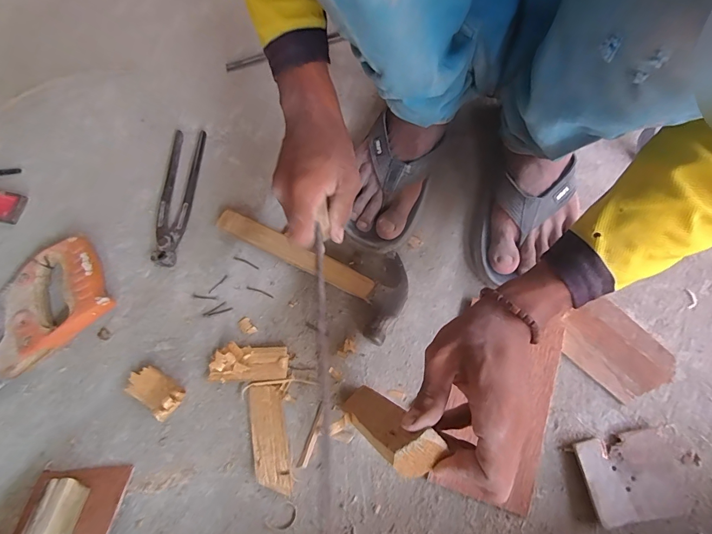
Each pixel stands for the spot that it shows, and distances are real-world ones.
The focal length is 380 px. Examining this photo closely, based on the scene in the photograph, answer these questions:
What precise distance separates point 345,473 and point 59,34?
0.741 meters

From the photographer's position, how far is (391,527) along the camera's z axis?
0.367 metres

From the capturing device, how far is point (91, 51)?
0.567 meters

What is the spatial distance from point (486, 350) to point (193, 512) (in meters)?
0.338

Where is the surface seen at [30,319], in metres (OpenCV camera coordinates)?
(-0.362, 0.059, 0.417)

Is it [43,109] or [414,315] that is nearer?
[414,315]

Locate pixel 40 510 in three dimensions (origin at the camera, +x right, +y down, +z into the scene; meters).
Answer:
(-0.281, 0.217, 0.334)

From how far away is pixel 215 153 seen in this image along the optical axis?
1.684 feet

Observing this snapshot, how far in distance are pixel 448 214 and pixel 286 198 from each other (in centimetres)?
23.2

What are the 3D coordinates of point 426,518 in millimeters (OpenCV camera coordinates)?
(69, 247, 368)

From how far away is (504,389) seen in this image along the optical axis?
0.242 m

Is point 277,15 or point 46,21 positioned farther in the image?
point 46,21

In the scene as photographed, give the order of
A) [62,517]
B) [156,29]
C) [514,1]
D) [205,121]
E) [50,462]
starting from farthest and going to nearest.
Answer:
[156,29], [205,121], [50,462], [62,517], [514,1]

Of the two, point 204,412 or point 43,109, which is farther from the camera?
point 43,109

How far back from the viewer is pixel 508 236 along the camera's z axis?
1.391 ft

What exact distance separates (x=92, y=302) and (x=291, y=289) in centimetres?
22.1

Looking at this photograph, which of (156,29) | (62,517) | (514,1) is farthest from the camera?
(156,29)

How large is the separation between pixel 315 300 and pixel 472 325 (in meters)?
0.220

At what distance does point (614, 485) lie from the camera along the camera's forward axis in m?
0.364

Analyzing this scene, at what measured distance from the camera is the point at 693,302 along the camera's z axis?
423mm

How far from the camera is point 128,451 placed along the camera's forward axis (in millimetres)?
396

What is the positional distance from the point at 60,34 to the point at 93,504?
25.59 inches

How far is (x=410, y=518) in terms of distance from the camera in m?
0.369
